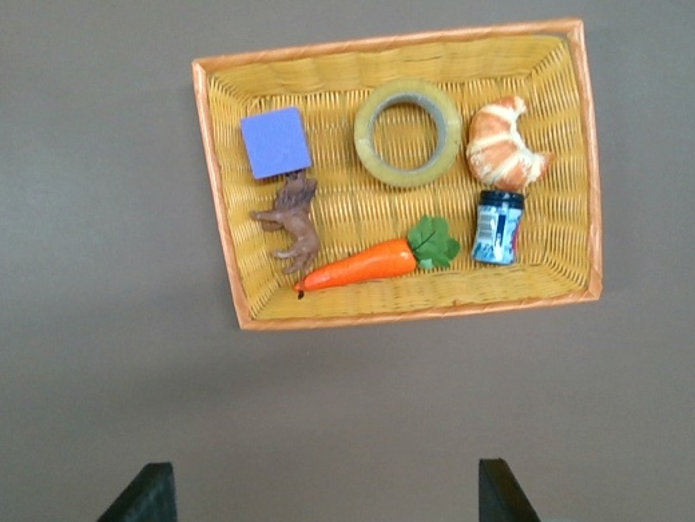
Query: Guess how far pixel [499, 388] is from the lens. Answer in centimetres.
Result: Roughly 59.5 cm from the viewpoint.
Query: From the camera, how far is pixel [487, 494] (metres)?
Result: Roughly 0.134 m from the viewpoint.
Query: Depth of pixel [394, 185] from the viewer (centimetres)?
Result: Depth: 55.3 cm.
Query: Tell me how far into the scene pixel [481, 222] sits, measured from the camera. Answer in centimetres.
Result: Somewhere near 55.8 cm.
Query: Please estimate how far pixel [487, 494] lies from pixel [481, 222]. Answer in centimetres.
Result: My estimate is 44.9 cm.
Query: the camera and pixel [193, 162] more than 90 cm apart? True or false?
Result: false
